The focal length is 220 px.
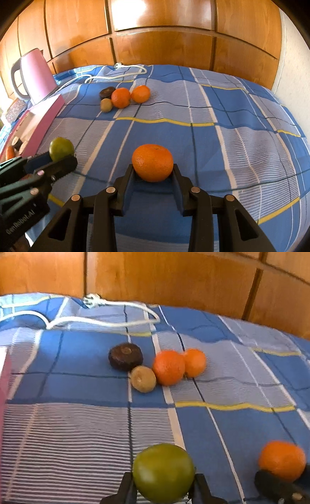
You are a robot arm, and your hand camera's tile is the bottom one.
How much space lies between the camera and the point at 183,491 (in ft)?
0.316

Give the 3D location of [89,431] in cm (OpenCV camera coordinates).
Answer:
(-5.5, 4.3, 17.1)

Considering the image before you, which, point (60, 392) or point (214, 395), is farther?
point (214, 395)

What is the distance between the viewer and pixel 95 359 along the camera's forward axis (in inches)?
10.34

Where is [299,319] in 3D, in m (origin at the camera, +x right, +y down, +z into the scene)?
(0.418, -0.195, 0.528)

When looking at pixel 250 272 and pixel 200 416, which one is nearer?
pixel 200 416

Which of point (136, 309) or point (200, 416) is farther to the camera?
point (136, 309)

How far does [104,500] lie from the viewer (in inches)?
3.24

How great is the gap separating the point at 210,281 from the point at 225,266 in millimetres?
51

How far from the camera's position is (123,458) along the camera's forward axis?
0.154 m

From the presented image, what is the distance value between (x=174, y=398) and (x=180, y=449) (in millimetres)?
118

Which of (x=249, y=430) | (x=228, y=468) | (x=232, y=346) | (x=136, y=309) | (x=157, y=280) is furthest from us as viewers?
(x=157, y=280)

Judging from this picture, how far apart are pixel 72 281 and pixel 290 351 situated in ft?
1.572

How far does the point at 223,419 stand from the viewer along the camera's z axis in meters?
0.206

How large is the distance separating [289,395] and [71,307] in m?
0.400

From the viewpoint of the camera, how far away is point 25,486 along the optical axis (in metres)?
0.118

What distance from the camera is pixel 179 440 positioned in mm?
177

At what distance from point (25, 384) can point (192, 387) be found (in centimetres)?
18.7

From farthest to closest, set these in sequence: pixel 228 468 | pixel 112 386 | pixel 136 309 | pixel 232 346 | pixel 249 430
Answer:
pixel 136 309 > pixel 232 346 > pixel 112 386 > pixel 249 430 > pixel 228 468

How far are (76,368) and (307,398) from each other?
12.48 inches

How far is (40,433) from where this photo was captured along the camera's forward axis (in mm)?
162

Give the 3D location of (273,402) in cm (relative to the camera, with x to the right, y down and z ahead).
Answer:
(14.6, 2.5, 24.2)

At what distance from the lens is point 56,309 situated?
1.247 ft
